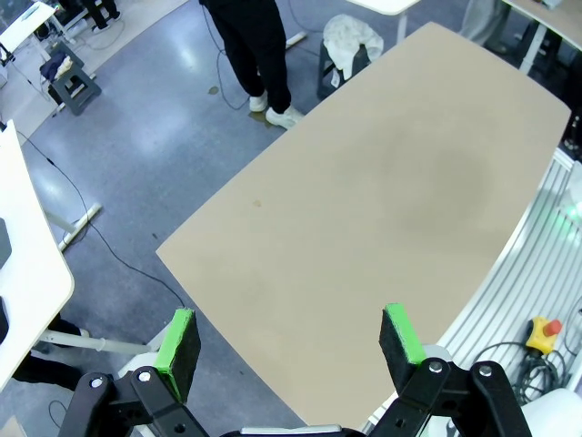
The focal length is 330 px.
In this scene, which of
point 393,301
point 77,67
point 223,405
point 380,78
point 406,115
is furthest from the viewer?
point 77,67

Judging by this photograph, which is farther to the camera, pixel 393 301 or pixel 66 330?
pixel 66 330

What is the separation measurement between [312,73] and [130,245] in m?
1.650

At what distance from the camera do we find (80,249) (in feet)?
6.099

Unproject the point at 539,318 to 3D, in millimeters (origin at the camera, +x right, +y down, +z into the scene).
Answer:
(632, 237, 639)

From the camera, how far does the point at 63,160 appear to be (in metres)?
2.231

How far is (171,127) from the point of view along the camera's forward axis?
2126mm

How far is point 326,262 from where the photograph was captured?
690 mm

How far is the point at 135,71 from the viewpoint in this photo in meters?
2.519

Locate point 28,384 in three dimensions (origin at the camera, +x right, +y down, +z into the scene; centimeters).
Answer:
(-178.4, 109.3, 153.5)

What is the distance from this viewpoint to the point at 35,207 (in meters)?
0.895

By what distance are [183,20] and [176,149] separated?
1747mm

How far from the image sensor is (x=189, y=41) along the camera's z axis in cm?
254.6

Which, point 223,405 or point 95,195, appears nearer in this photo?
point 223,405

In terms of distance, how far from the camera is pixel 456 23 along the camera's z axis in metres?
2.226

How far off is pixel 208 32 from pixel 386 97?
2411 mm

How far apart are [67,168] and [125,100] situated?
0.733 m

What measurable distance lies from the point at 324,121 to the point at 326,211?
26.2 cm

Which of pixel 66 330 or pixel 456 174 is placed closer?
pixel 456 174

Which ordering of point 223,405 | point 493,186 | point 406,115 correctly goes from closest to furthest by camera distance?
point 493,186 → point 406,115 → point 223,405

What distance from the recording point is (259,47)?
4.428 feet

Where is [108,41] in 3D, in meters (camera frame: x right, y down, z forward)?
(-2.049, -2.068, 2.925)

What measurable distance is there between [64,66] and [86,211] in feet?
4.372
